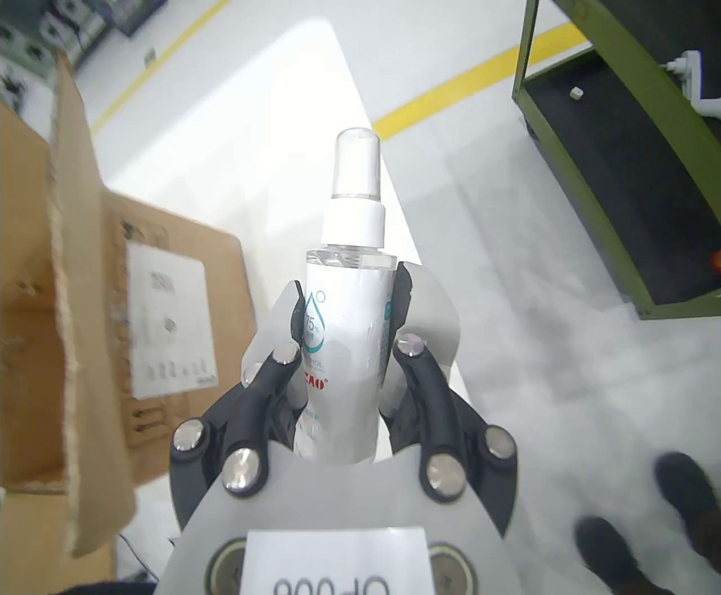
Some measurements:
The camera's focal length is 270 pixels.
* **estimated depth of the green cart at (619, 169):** 59.4 centimetres
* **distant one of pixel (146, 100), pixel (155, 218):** Pixel (146, 100)
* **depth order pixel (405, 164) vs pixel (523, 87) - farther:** Pixel (405, 164)
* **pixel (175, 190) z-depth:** 42.7 centimetres
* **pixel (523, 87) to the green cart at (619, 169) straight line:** 32.0 centimetres
